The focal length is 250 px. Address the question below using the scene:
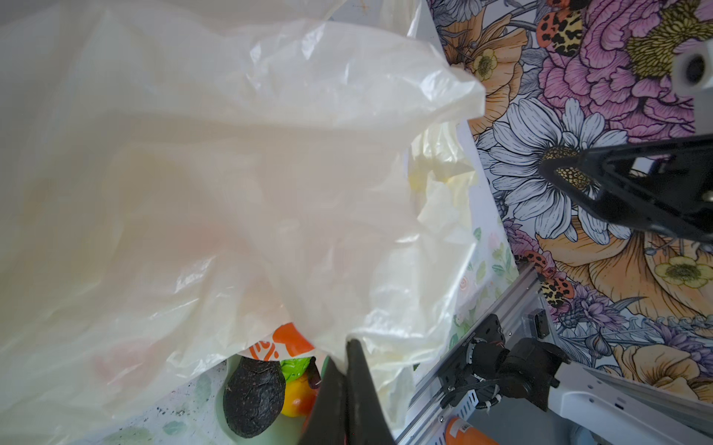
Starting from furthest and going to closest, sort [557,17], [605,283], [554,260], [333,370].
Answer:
[554,260]
[605,283]
[557,17]
[333,370]

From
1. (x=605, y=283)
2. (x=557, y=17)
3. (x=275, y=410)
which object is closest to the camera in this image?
(x=275, y=410)

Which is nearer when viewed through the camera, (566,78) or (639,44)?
(639,44)

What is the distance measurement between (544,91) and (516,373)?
0.528m

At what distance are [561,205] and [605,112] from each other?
0.195 meters

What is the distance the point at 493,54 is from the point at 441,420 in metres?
0.738

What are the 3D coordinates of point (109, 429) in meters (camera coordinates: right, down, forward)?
(-0.243, 0.207, 0.256)

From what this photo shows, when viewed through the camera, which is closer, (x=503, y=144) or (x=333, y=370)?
(x=333, y=370)

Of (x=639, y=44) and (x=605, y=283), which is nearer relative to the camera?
(x=639, y=44)

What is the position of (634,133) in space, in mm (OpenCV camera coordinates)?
(523, -137, 454)

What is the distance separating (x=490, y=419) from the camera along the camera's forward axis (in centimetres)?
52.3

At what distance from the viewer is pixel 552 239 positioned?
619mm

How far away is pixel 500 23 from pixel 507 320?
2.092ft

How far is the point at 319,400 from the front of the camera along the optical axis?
66 millimetres

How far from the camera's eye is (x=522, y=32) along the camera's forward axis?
0.530 meters

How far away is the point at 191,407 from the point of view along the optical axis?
292 mm

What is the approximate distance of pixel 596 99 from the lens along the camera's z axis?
47.8 centimetres

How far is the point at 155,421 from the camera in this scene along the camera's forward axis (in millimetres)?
275

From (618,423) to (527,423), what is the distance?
0.354 m

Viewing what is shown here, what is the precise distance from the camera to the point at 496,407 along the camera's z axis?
536mm

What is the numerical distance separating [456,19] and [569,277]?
66.7 centimetres

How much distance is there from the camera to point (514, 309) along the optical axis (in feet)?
2.003

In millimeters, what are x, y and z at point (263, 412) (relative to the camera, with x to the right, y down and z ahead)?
(-81, 179, 240)
